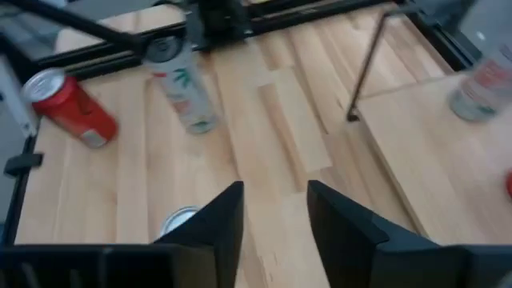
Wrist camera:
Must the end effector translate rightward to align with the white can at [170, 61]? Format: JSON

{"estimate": false}

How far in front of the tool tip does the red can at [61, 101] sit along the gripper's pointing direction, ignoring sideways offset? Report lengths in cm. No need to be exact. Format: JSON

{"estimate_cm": 25}

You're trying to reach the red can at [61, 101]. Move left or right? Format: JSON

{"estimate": "left"}

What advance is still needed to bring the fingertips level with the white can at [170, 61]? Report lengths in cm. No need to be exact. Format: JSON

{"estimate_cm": 21}

